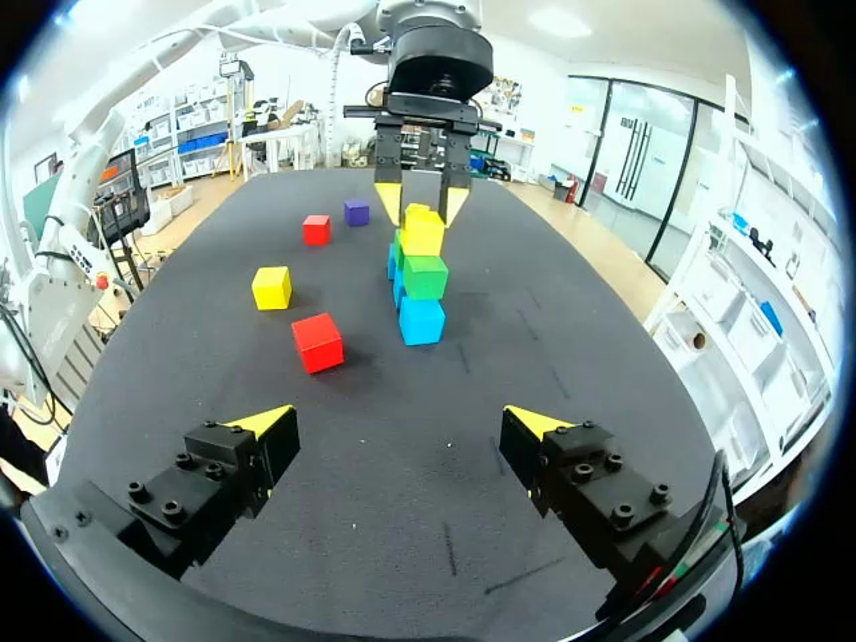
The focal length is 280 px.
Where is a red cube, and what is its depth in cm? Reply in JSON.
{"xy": [316, 333], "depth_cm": 19.6}
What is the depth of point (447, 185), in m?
0.218
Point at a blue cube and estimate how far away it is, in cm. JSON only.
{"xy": [420, 320], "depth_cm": 22.3}
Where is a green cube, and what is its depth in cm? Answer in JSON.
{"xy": [425, 273], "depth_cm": 21.9}
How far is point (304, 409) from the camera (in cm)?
18.0
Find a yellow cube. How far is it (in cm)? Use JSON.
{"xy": [272, 284], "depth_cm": 23.3}
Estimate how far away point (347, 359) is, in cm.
21.9
